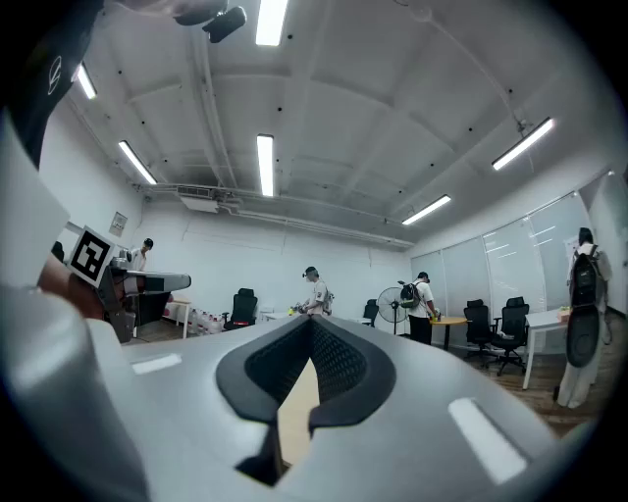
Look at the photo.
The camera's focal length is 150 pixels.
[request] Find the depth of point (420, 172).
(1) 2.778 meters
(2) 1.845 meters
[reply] (1) 2.778 meters
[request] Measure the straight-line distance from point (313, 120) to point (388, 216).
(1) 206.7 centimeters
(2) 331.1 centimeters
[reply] (2) 331.1 centimeters
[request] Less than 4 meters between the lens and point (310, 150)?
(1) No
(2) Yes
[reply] (2) Yes
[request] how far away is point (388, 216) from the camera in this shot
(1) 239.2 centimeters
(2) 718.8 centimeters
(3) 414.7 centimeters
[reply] (3) 414.7 centimeters
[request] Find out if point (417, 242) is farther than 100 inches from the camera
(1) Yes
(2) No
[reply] (1) Yes
